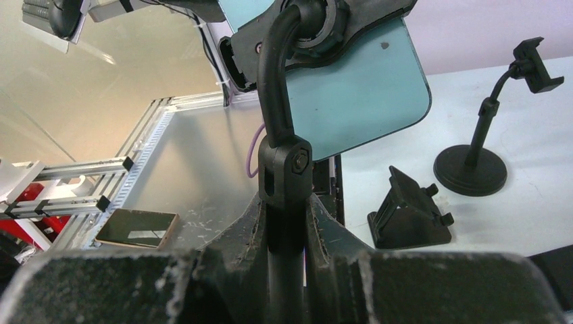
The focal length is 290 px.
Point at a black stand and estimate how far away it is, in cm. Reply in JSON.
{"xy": [409, 224], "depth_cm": 46.0}
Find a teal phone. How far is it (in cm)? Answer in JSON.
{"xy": [359, 98], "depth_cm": 13.7}
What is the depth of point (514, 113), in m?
0.59
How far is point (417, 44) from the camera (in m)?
0.73
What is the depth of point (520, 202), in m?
0.45
